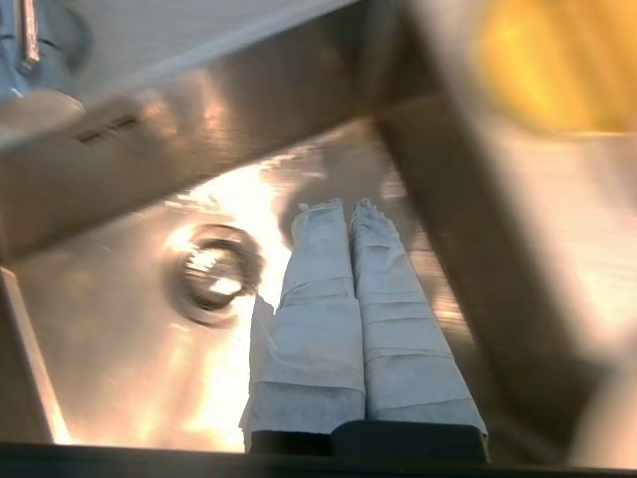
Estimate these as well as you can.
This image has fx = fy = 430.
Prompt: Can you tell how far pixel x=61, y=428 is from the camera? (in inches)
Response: I'd estimate 19.1 inches.

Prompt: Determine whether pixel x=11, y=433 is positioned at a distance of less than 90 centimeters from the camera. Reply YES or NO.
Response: YES

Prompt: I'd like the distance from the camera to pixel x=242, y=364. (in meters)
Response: About 0.501 meters from the camera.

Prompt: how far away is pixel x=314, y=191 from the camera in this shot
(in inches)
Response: Maybe 20.6 inches.

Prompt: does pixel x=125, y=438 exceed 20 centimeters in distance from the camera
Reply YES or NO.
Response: YES

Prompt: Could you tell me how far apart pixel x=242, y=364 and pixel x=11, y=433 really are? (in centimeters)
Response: It's about 25.1 centimeters.

